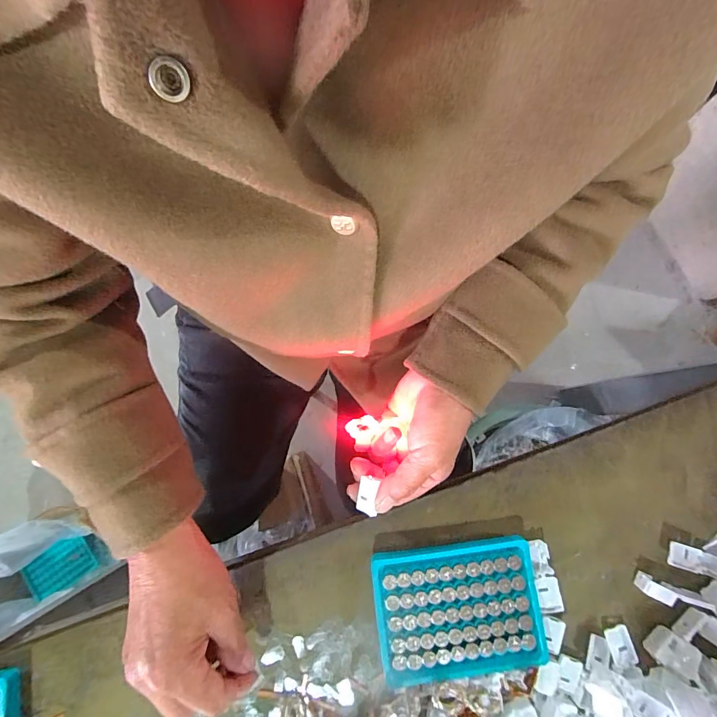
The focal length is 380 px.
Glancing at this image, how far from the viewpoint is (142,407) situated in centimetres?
27.9

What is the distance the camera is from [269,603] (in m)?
0.32

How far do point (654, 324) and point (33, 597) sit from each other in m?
1.65

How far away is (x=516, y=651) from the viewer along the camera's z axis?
0.30m

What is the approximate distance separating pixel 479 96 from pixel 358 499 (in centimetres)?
26.4

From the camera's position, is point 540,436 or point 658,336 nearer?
point 540,436

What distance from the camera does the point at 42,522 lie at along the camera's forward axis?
712 mm

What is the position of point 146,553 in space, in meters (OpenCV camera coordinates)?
(-0.142, 0.131, 0.254)

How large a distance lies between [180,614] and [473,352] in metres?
0.27

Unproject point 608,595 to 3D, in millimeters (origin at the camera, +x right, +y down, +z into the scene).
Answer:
(214, 203, 323)

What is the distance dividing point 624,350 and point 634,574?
0.98 meters

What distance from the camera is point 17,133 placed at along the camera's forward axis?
5.37 inches

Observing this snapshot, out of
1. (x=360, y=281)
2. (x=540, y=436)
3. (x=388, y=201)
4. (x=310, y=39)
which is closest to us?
(x=310, y=39)

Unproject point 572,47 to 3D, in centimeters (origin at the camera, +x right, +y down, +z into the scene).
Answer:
(8.3, -12.1, 14.6)

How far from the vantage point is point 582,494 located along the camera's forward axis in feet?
1.10

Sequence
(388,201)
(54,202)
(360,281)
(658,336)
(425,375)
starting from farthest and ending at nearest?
(658,336), (425,375), (360,281), (388,201), (54,202)

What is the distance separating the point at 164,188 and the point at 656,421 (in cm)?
42.5

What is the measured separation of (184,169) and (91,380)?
0.17 m

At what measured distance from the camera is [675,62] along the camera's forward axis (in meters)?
0.14

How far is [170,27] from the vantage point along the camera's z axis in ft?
0.34

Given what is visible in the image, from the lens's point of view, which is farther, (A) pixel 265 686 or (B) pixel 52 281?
(A) pixel 265 686

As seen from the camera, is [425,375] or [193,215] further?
[425,375]

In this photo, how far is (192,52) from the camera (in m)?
0.11
